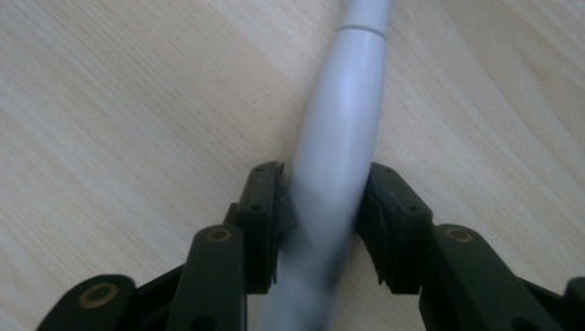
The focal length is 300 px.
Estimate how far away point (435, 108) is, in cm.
11.2
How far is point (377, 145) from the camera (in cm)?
11.3
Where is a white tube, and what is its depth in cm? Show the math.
Location: (331, 162)
Opposite edges: (294, 158), (367, 174)
Apparent span = √((367 - 294)² + (174 - 158)²) = 75 px
True span ≈ 2.1 cm
Distance = focal length · true span / apparent span = 300 · 2.1 / 75 = 8.4 cm
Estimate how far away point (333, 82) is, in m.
0.083
